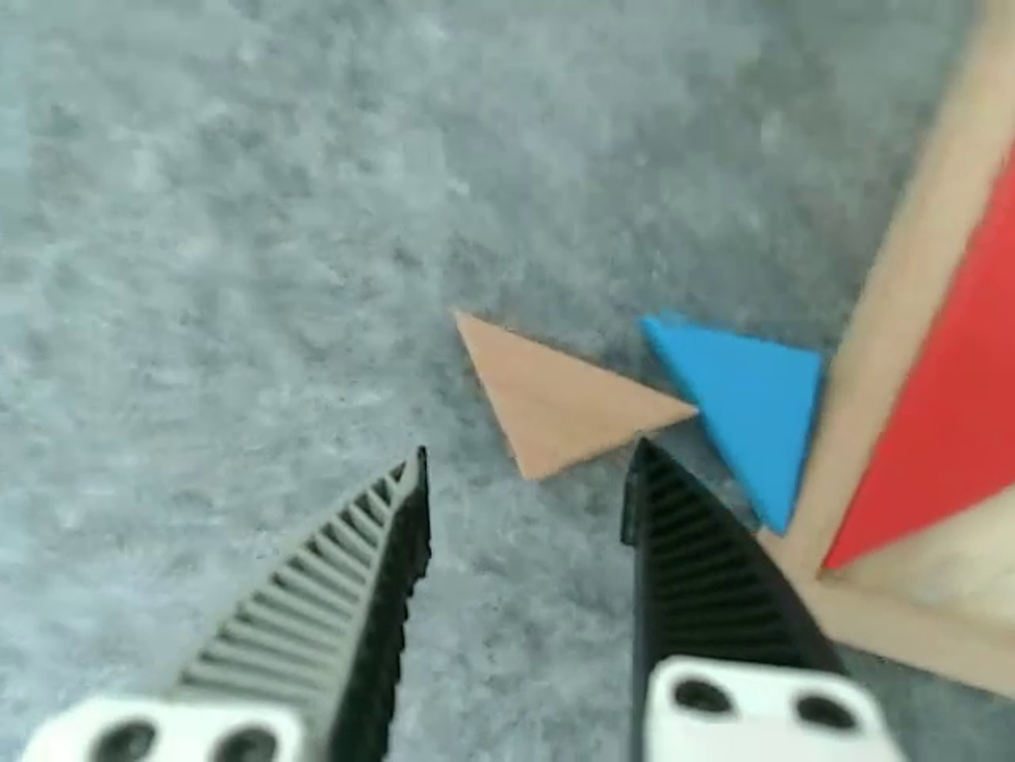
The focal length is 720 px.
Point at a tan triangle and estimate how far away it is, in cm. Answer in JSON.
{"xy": [557, 407], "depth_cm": 13.1}
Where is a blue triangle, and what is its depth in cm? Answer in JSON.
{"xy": [746, 397], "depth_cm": 13.2}
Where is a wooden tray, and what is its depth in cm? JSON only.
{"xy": [898, 304], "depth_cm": 12.9}
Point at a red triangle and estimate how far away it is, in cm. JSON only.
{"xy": [952, 423], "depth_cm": 13.3}
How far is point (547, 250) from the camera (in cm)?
13.4
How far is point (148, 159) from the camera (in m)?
0.13
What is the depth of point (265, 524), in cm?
14.3
